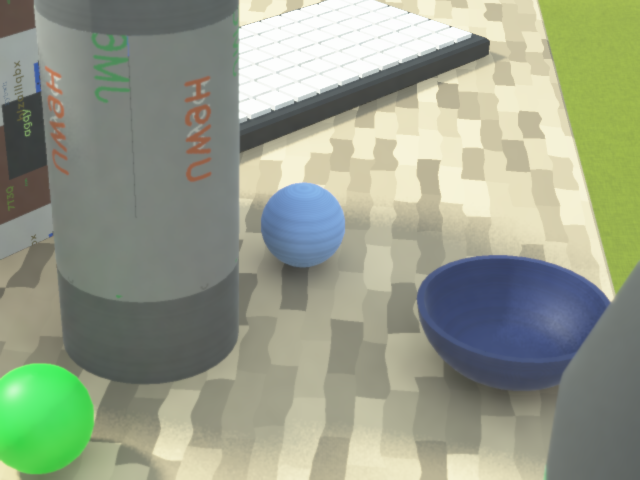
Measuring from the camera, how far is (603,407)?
249mm

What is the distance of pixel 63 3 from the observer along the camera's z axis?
0.420 meters

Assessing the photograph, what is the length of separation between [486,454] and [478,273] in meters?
0.099

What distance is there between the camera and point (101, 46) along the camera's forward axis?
1.383 feet

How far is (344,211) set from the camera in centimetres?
62.9

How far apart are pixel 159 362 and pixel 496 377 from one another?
0.135m

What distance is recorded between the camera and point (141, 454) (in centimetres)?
45.5

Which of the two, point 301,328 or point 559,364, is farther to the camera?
point 301,328

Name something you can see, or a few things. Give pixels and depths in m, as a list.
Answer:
- bowl (508, 319): 0.534 m

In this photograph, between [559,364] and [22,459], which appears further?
[559,364]

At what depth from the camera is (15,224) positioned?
1.879 ft

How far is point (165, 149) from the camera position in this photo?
0.443 metres

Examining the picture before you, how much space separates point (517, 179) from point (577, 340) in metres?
0.172

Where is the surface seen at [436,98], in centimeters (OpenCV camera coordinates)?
(7.4, -9.0, 76.4)

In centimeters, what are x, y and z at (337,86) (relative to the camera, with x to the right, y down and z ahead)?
(1.1, -9.4, 73.8)

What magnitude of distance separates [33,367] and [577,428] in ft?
0.785

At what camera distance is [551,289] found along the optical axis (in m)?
0.531

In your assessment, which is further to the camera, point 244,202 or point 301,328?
point 244,202
